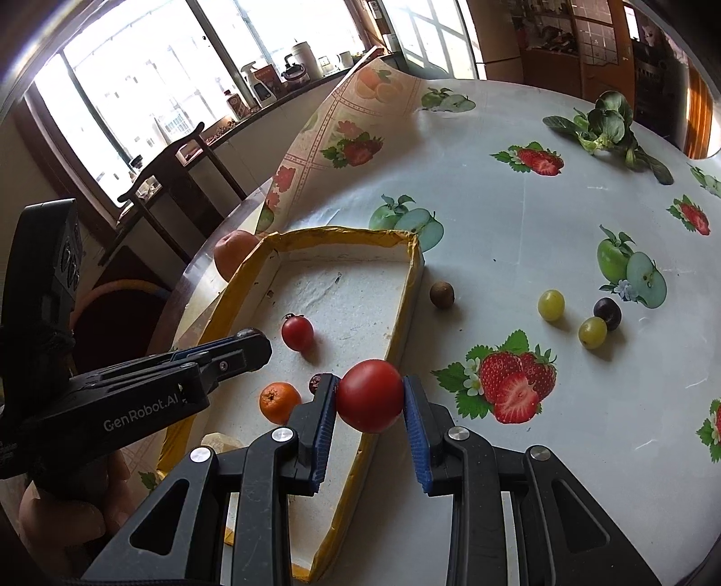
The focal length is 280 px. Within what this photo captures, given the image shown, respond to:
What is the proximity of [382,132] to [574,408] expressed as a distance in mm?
424

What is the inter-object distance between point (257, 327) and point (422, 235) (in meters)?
0.203

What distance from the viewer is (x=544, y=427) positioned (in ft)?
0.497

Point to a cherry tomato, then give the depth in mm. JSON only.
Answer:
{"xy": [297, 332], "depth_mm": 238}

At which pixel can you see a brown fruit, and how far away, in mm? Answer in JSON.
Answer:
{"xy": [442, 295], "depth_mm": 219}

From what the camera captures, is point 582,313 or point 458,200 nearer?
point 582,313

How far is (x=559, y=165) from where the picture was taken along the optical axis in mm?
242

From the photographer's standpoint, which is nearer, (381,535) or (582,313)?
(381,535)

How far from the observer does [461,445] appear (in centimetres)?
7.3

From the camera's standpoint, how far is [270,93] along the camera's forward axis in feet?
3.097

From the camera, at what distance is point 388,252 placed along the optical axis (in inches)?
10.54

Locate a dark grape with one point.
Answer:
(607, 313)

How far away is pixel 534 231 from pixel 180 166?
1.179 metres

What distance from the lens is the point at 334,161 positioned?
1.231 feet

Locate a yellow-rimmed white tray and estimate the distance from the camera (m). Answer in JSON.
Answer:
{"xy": [407, 289], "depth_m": 0.206}

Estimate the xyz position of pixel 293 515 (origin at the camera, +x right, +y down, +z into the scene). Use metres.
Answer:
(-0.058, 0.159, 0.166)

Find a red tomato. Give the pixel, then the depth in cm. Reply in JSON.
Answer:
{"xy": [369, 395], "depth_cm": 10.6}

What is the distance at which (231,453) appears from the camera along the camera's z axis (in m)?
0.071

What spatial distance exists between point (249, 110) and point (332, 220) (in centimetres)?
110.5

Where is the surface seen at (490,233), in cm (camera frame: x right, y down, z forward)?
(12.0, -7.5, 24.7)

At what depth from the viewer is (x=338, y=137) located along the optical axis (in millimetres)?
370

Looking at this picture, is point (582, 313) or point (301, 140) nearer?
point (582, 313)
